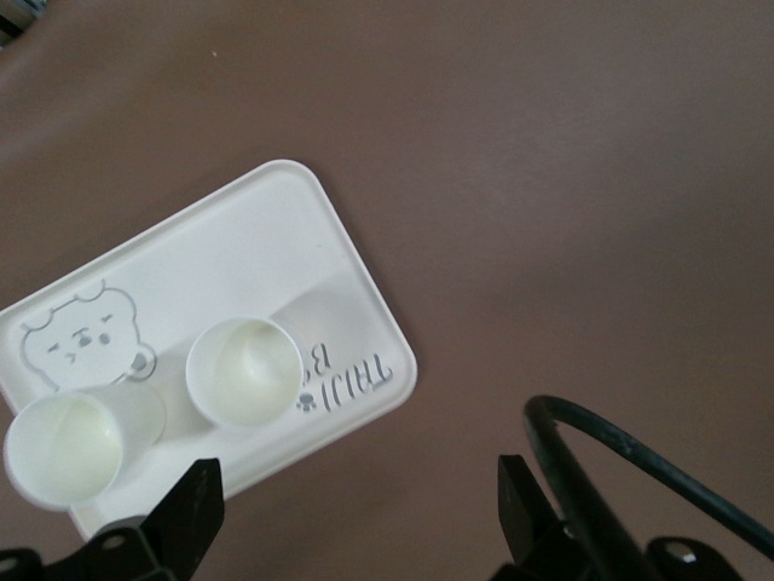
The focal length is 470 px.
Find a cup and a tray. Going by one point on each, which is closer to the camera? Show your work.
Cup: pixel (70, 441), depth ≈ 34.2 cm
Tray: pixel (261, 248), depth ≈ 38.0 cm
Compare the depths: 34.2 < 38.0
Closer: cup
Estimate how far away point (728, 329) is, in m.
0.380
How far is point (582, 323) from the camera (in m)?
0.381
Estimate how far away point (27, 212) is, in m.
0.382
